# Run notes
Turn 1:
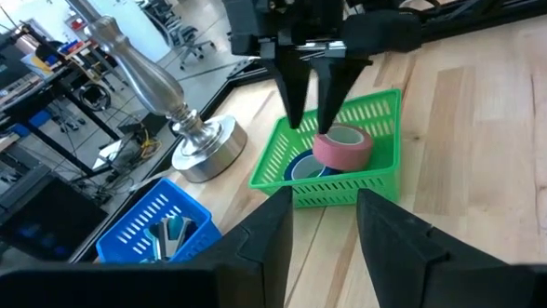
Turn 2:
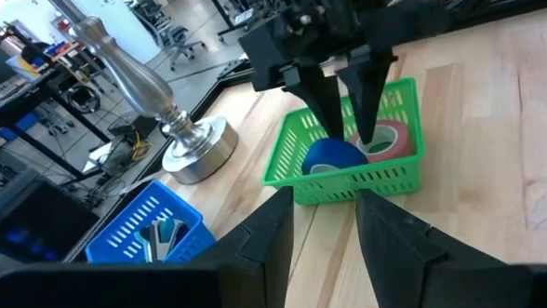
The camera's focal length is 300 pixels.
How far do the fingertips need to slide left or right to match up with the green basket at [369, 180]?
Right by 53 mm.
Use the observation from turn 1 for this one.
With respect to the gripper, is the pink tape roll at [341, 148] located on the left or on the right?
Right.
